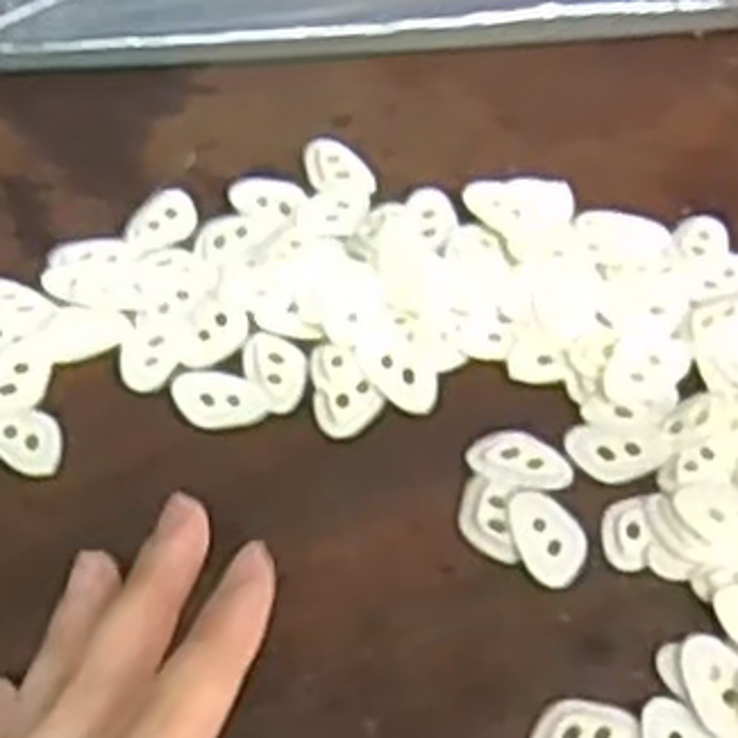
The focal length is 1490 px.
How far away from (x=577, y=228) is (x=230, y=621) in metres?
0.201

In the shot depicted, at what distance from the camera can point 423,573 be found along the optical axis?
372 millimetres

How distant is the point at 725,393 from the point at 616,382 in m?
0.029

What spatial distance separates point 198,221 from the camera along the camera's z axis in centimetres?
43.9

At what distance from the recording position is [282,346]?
0.410 metres

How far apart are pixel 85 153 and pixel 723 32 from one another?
211mm

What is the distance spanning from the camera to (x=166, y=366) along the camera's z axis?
0.406 metres

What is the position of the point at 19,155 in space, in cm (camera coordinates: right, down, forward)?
(-10.7, -6.5, 45.2)

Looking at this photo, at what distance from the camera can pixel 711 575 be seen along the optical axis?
369mm

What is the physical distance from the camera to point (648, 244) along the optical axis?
43.4 cm

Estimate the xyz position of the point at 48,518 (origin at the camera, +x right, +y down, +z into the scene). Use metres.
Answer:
(-0.082, 0.038, 0.376)

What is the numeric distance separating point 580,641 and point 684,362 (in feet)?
0.293

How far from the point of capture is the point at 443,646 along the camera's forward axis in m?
0.361

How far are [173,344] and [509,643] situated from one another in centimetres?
12.5

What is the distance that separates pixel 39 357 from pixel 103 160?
7.8cm

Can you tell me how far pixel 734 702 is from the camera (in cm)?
35.0

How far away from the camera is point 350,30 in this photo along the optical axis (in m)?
0.482

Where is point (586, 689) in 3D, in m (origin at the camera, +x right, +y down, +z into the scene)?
(0.052, 0.076, 0.354)
